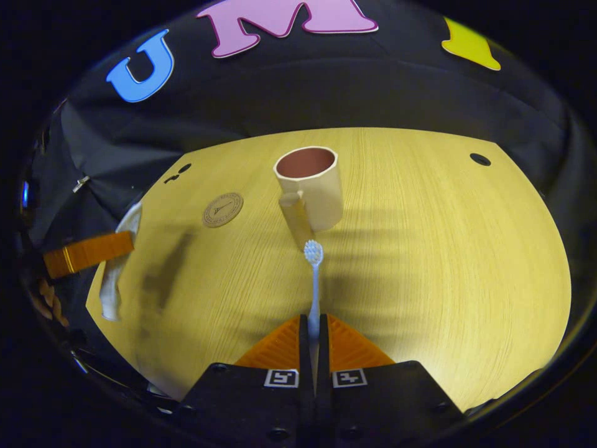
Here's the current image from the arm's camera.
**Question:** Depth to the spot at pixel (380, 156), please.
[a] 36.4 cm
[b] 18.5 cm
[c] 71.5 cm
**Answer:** [a] 36.4 cm

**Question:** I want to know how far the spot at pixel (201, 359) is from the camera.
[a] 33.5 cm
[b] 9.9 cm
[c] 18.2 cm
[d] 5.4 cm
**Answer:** [c] 18.2 cm

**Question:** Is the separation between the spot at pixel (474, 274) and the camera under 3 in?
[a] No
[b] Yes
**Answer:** [a] No

